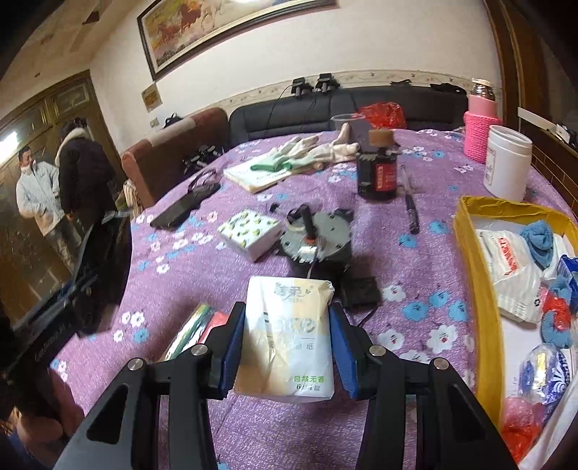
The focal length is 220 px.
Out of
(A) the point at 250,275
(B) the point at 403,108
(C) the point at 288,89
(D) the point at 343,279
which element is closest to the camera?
(D) the point at 343,279

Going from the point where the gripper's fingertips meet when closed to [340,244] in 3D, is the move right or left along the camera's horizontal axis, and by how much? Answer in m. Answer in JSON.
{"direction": "right", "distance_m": 0.040}

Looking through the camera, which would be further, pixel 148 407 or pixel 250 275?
pixel 250 275

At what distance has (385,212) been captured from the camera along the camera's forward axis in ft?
0.82

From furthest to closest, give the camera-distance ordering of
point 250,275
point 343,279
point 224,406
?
point 250,275 > point 343,279 > point 224,406

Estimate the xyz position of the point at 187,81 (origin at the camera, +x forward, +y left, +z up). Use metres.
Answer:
(1.501, 0.927, 1.603)

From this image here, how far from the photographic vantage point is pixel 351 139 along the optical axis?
1.297 feet

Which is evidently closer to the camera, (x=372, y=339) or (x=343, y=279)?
(x=372, y=339)

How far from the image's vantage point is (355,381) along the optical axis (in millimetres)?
67

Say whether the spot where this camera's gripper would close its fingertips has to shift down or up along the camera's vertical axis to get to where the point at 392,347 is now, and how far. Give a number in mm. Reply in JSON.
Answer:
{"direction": "down", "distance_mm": 36}

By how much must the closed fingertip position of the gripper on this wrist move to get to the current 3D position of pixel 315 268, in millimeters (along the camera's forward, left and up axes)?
(31, -21, 23)

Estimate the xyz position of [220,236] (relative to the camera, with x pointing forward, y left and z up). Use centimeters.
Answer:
(30.5, 9.2, 1.9)

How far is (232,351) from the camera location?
82 millimetres

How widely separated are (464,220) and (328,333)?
18.6 centimetres

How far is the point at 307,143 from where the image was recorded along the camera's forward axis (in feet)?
1.54

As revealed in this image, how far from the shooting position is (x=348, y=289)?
0.17m

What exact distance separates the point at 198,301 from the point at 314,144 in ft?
1.41

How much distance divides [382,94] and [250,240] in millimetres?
1413

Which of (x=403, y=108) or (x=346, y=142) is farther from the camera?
(x=403, y=108)

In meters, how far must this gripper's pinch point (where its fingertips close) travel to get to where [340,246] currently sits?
0.07

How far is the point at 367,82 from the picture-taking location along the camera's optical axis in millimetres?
1147

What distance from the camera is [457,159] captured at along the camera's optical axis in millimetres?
322

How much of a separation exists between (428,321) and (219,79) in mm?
2128

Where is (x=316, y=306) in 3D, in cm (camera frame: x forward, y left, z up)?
(11.1, -1.6, -2.9)

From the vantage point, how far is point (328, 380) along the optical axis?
9.1cm

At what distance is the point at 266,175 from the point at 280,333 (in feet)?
1.22

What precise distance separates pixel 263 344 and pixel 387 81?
1.72m
